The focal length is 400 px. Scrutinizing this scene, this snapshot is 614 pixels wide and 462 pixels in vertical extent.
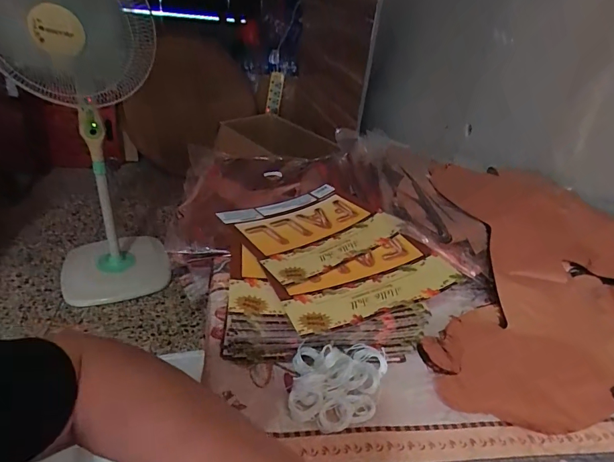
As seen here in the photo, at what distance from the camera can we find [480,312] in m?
0.492

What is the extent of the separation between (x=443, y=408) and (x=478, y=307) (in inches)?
6.17

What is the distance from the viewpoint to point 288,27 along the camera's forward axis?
235.6 cm

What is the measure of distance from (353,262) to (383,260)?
0.118 ft

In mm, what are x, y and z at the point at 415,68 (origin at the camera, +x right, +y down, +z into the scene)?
(372, -557, 1377)

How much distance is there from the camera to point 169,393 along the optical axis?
32.4 cm

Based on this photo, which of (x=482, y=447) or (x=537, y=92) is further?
(x=537, y=92)

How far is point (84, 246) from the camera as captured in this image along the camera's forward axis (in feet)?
4.850

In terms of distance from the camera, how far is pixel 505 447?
1.184 ft

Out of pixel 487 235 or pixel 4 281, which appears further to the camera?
pixel 4 281

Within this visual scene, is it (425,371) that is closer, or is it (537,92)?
(425,371)

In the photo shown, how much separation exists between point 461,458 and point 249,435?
197mm

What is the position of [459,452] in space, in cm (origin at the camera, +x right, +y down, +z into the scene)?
(13.6, 19.6, 35.6)

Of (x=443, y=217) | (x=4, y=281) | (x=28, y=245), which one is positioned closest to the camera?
(x=443, y=217)

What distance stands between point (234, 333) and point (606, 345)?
1.374 feet

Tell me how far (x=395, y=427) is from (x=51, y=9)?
1089 millimetres

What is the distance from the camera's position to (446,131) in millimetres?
1132

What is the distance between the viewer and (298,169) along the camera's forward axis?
664 millimetres

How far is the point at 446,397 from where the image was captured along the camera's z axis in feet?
1.302

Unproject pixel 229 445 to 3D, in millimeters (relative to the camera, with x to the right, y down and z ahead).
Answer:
(-54, 150, 281)

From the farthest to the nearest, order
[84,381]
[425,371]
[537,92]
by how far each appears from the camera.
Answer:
[537,92] > [425,371] > [84,381]

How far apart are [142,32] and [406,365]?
1126mm

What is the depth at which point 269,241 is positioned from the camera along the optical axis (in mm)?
478
